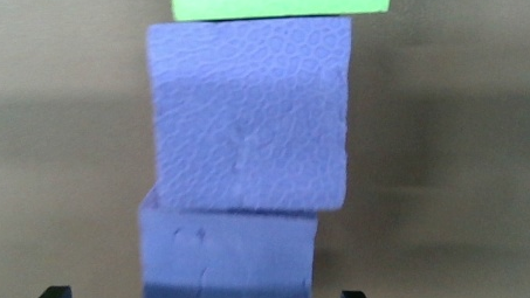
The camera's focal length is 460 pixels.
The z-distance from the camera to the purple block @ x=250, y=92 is fourteen centimetres.
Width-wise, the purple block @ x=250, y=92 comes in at six centimetres.
